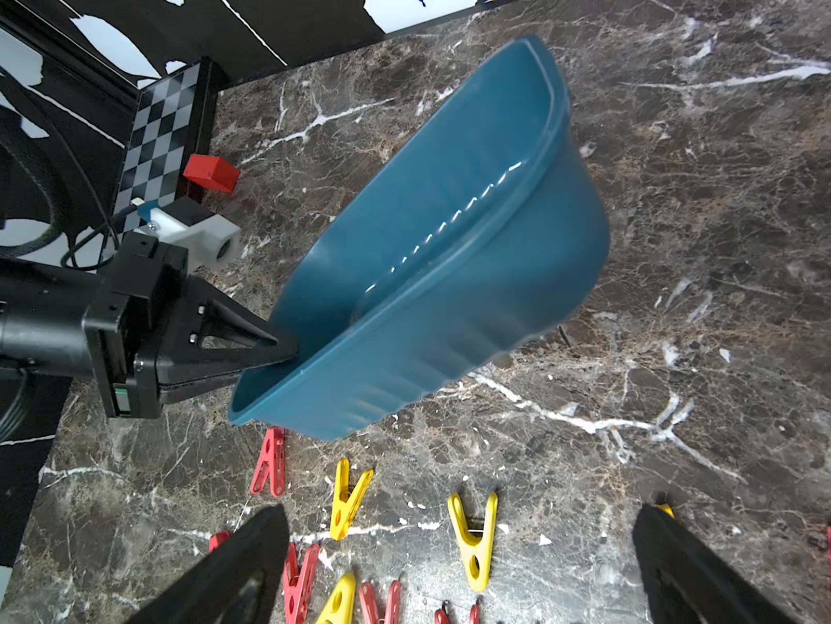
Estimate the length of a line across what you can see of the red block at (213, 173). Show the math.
True span ≈ 6.3 cm
Edge pixels: (188, 162), (236, 183)
Span in pixels = √((236 − 188)² + (183 − 162)²) = 52 px
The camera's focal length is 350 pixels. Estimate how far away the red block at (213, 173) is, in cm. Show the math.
Depth = focal length × true span / span in pixels = 350 × 6.3 / 52 = 42.4 cm
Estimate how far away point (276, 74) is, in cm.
47.0
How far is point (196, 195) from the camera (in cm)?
45.7
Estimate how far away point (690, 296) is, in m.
0.239
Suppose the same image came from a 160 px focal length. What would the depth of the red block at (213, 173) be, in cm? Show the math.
Depth = focal length × true span / span in pixels = 160 × 6.3 / 52 = 19.4 cm
